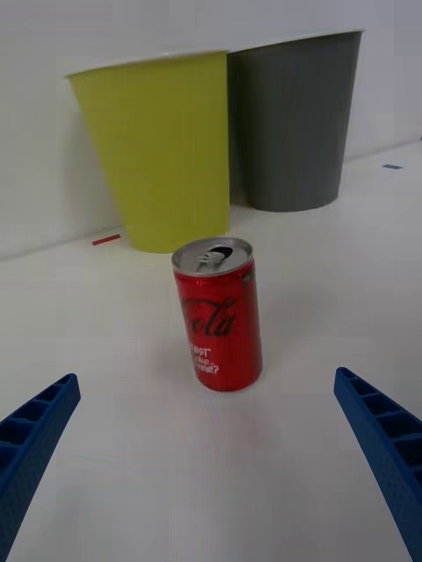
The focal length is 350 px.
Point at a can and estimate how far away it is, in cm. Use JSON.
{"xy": [218, 316], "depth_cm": 21.5}
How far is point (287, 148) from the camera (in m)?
0.494
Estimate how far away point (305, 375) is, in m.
0.251
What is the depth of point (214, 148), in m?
0.436
